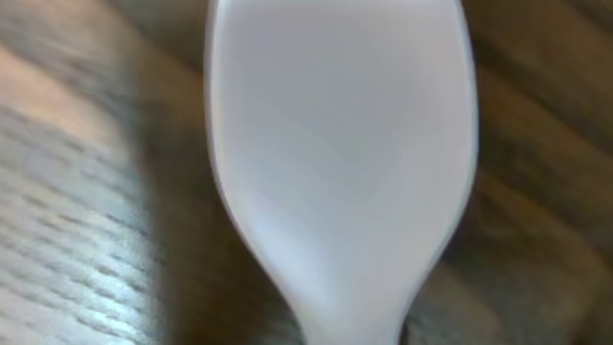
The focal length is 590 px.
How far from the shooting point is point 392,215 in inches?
2.88

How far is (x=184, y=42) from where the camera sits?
0.081 m

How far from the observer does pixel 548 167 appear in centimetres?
8.0

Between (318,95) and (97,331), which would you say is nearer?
(318,95)

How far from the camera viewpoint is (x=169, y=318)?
0.095m

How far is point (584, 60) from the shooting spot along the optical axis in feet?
0.248

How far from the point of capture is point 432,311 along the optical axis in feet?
0.296

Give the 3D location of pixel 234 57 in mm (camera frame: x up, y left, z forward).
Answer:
(13, 8, 70)

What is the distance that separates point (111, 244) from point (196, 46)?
0.108 feet

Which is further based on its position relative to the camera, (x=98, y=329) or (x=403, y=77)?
(x=98, y=329)

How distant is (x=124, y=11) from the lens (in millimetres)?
81

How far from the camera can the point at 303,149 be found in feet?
0.236

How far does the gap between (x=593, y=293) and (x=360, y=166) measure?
1.76 inches

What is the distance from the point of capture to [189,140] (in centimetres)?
8.5

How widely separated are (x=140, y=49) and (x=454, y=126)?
0.141 feet

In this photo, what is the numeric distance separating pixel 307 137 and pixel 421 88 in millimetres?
15

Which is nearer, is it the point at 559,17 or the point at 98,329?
the point at 559,17

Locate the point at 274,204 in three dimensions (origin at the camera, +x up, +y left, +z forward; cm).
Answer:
(-0.4, 0.4, 7.4)

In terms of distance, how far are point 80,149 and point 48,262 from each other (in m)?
0.019

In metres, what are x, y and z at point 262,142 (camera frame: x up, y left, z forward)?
(0.004, 0.005, 0.072)

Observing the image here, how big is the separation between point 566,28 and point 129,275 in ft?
0.238
